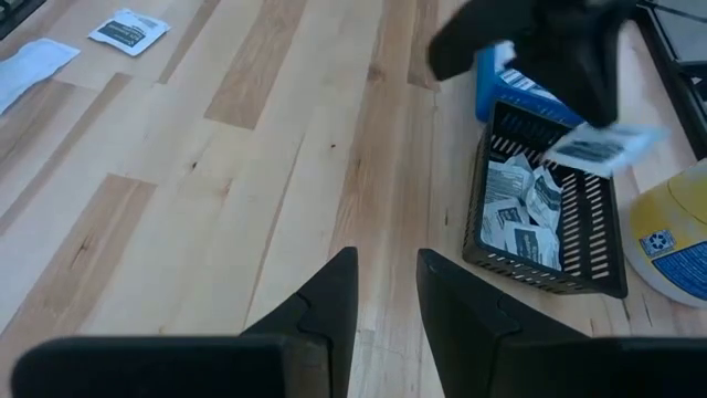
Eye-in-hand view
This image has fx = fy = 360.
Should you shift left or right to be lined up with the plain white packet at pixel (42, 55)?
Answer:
Confirmed: left.
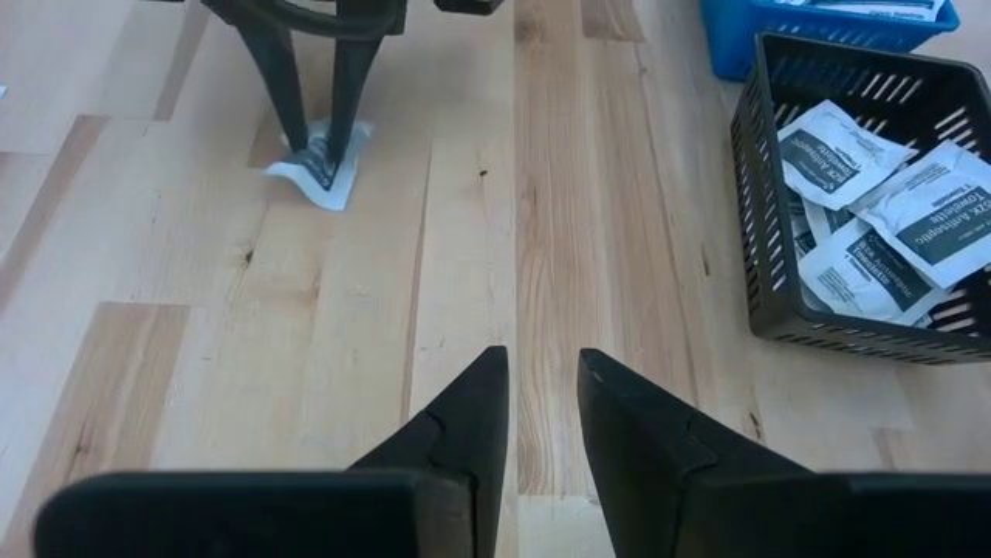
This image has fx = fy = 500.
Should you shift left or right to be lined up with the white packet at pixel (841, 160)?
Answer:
Confirmed: right.
